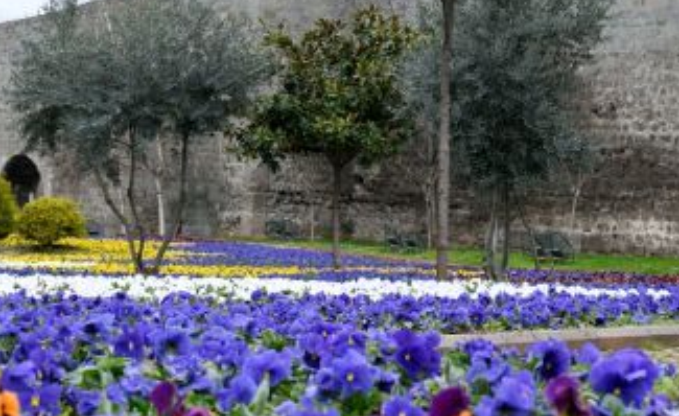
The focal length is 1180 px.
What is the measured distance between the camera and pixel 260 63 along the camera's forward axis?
50.2 feet

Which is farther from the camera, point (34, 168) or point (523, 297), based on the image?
point (34, 168)

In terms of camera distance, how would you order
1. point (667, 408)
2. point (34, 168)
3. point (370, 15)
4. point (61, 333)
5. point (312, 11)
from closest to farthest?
point (667, 408)
point (61, 333)
point (370, 15)
point (312, 11)
point (34, 168)

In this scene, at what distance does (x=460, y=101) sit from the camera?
14.2 m

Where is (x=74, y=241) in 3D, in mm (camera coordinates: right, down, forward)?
(-5297, 675, 23739)

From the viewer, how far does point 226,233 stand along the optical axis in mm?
26852

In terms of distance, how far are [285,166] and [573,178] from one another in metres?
7.15

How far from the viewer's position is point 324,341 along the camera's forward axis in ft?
11.9

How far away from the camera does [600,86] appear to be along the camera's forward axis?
2258 centimetres

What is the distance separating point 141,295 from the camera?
821cm

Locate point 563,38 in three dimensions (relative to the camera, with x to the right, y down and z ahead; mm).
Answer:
(2706, -2038, 14469)

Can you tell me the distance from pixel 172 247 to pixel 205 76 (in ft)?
24.4

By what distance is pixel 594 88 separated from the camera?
74.3 feet

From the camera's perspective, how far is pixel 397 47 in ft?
63.9

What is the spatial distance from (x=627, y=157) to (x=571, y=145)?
768 centimetres

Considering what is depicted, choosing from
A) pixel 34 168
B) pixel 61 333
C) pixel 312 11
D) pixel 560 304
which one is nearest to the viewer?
pixel 61 333

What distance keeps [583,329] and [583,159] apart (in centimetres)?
1046

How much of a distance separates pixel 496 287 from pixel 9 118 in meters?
27.9

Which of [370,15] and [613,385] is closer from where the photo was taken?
[613,385]

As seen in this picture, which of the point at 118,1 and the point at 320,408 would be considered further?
the point at 118,1

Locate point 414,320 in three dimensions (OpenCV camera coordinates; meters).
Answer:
(0.40, 0.60, 6.24)

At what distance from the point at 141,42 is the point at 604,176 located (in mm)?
10951

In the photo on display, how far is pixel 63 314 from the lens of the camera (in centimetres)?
532
